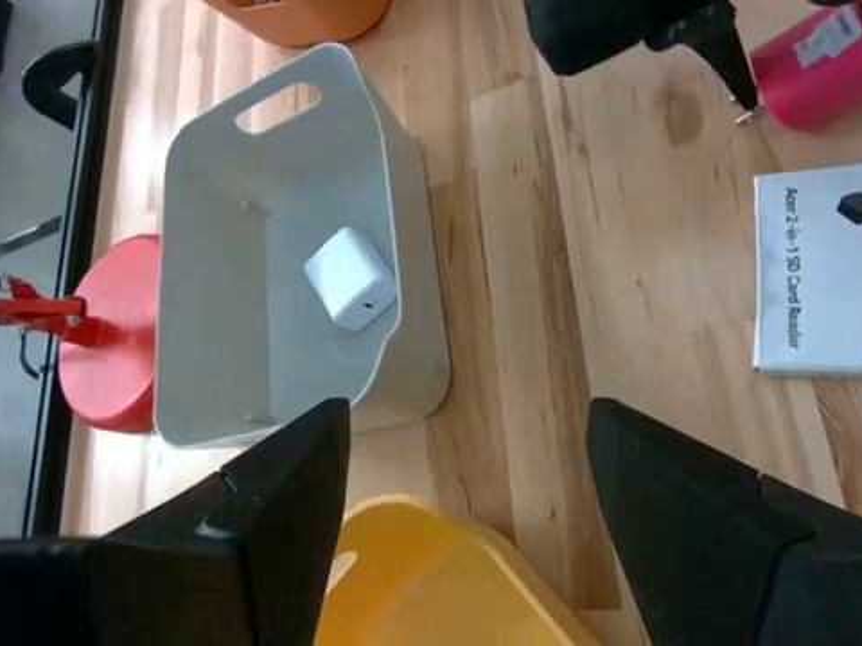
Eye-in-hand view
Operator: how far is the white cube-shaped charger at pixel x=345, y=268 from the camera along each axis (x right, y down, z forward)? give three numbers in metres.
Robot: -0.046, -0.034, 0.328
